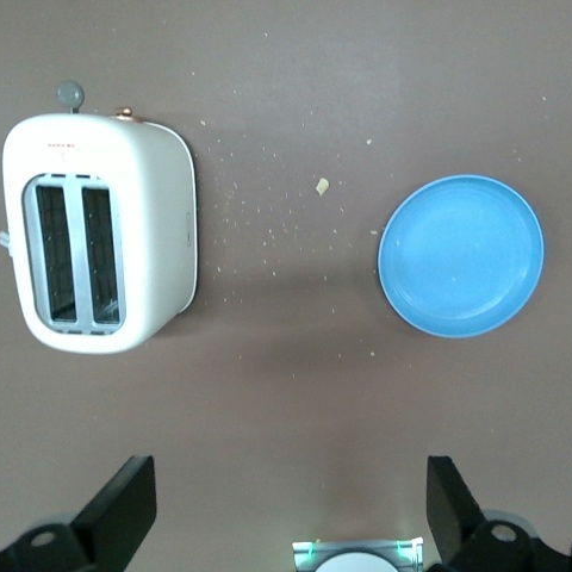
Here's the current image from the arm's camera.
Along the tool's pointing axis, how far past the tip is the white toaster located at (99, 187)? about 0.26m
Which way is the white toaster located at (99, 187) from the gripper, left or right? left
